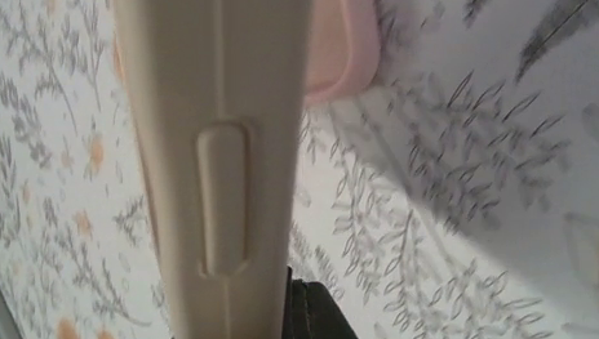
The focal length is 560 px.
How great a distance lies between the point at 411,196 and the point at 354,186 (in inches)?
0.74

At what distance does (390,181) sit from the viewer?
0.16 metres

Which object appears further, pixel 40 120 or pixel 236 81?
pixel 40 120

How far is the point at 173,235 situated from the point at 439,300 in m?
0.11

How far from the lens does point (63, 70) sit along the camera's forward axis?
0.29 m

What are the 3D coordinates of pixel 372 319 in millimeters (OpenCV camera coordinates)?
(21, 43, 168)

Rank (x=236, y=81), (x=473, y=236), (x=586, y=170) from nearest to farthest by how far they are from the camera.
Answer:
(x=236, y=81)
(x=586, y=170)
(x=473, y=236)

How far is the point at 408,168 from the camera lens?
0.498ft

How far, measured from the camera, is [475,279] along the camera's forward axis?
143 mm

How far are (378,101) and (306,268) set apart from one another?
6.2 centimetres

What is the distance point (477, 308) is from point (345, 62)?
72 mm

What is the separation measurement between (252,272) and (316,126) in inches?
4.39

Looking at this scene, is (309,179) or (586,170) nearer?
(586,170)

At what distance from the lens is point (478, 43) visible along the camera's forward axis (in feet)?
0.43

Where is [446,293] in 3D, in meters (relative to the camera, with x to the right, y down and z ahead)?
(0.037, 0.032, 0.150)

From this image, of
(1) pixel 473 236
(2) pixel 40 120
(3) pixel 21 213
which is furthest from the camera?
(3) pixel 21 213

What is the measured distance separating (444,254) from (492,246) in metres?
0.01

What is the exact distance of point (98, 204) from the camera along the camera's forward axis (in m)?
0.28

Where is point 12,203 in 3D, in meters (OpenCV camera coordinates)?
(-0.205, 0.024, 0.381)

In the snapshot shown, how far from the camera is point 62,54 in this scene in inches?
11.58

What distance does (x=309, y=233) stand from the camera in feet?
0.59

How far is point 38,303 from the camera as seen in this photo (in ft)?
1.22

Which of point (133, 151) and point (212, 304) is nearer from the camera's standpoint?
point (212, 304)
